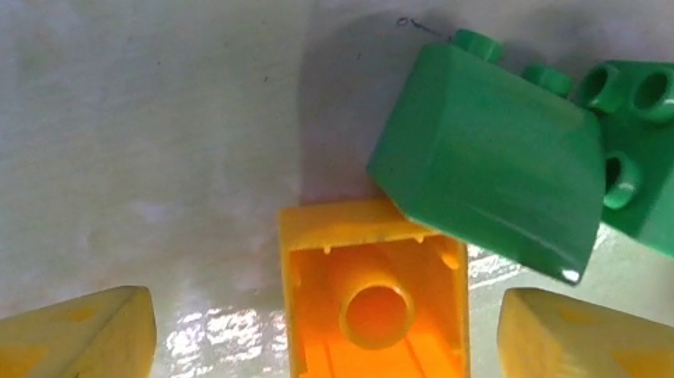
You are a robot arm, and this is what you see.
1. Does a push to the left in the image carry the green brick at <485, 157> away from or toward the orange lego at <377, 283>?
Toward.
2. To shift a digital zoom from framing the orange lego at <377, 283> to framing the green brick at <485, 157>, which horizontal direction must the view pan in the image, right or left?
Right.
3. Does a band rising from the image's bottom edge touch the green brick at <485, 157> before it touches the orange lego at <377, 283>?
No.
